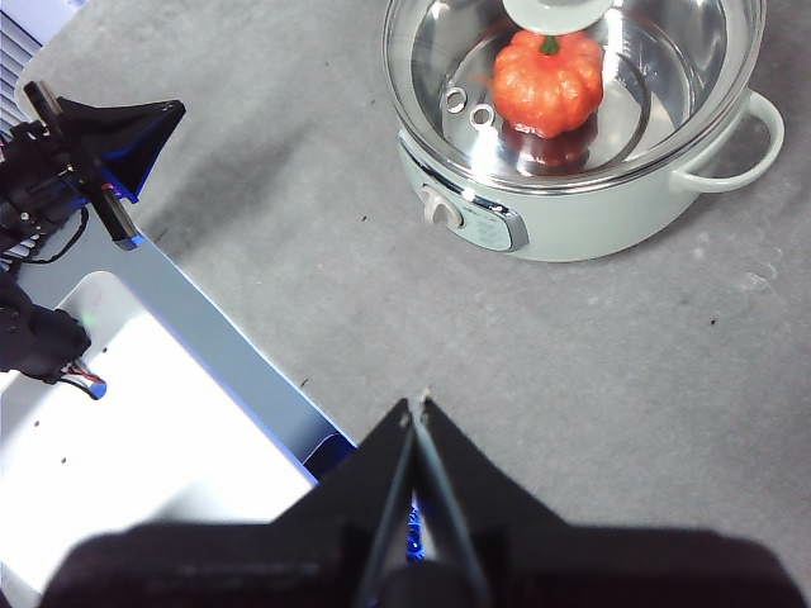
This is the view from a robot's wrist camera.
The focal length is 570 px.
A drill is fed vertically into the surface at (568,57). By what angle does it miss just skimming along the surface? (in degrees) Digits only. 88
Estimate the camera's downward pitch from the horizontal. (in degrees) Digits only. 68
